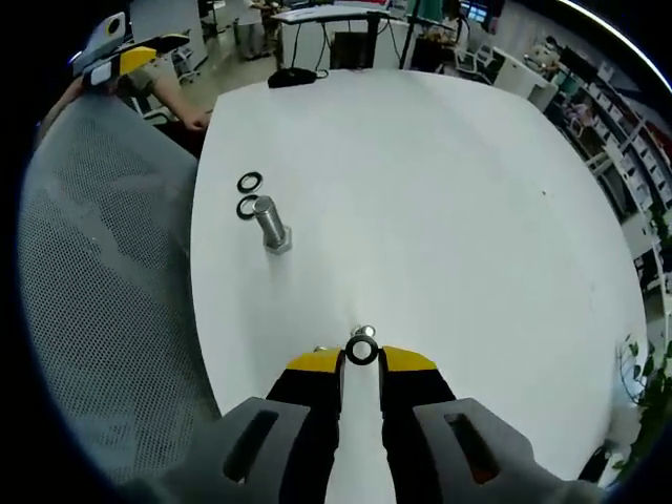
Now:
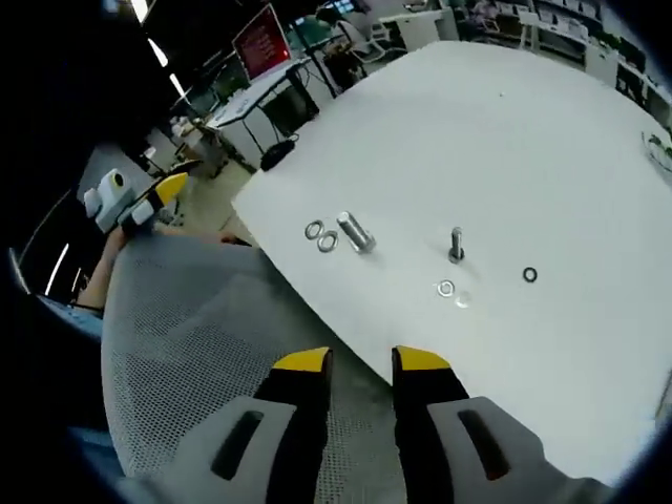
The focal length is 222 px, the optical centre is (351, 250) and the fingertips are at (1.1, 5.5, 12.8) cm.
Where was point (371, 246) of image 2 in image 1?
[283, 248]
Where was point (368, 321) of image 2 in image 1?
[225, 326]
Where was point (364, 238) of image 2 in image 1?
[280, 236]
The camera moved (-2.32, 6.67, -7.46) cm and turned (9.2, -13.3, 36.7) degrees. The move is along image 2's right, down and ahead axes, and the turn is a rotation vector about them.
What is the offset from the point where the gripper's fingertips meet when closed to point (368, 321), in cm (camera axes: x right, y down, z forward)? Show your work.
In image 1: (225, 326)
Lens distortion: too large to triangulate
Estimated depth ≈ 25.9 cm
Right of the camera ≈ 1.9 cm
Down from the camera ≈ 8.7 cm
From the fingertips = (right, down, depth) − fingertips = (1.9, 8.7, 25.9) − (1.1, 5.5, 12.8) = (0.8, 3.2, 13.1) cm
Between the fingers? no
